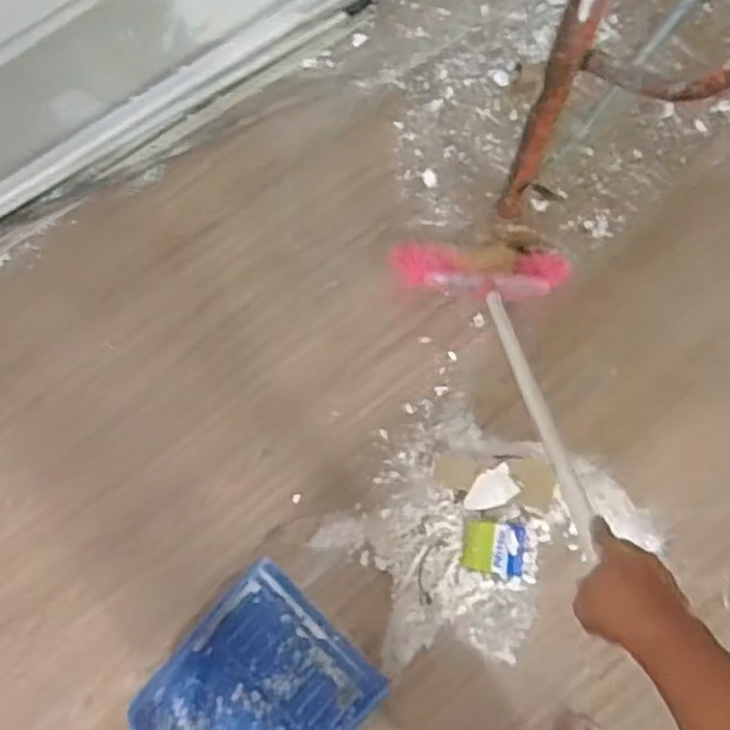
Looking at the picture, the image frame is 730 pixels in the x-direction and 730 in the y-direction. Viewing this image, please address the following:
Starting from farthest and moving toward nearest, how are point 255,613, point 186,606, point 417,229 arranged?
point 417,229 → point 186,606 → point 255,613

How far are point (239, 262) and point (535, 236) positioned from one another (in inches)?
21.38

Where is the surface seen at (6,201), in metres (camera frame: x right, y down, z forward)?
(-0.684, -0.313, 1.469)

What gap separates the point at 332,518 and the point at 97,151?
82.5 cm

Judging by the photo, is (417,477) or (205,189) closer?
(417,477)

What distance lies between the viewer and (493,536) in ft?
4.227

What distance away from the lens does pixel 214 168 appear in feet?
4.859

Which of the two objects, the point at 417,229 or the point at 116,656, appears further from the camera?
the point at 417,229

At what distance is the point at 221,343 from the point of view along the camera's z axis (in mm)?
1375

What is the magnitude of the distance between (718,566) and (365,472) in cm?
60.5

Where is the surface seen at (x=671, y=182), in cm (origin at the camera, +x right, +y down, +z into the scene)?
(58.9, -35.0, 147.8)

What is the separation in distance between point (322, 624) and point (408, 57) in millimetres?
1105

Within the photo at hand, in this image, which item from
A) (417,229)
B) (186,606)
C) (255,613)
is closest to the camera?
(255,613)

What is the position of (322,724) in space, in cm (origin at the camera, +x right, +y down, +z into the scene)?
(-6.2, 52.1, 111.7)

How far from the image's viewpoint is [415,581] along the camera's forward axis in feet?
4.196

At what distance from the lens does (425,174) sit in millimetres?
1482

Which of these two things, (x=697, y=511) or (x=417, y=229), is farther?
(x=417, y=229)

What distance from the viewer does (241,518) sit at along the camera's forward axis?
1325 millimetres

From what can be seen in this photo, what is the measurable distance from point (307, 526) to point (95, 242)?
664 mm

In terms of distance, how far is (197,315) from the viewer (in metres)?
1.396

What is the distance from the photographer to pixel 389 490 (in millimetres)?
1335

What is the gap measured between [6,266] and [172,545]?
61.2cm

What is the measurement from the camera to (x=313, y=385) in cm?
136.9
